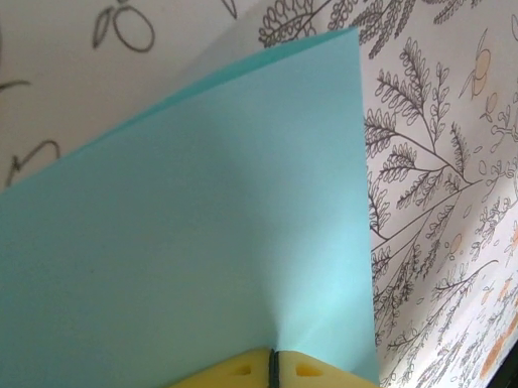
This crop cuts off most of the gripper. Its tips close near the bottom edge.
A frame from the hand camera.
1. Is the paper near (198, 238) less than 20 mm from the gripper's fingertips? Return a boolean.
false
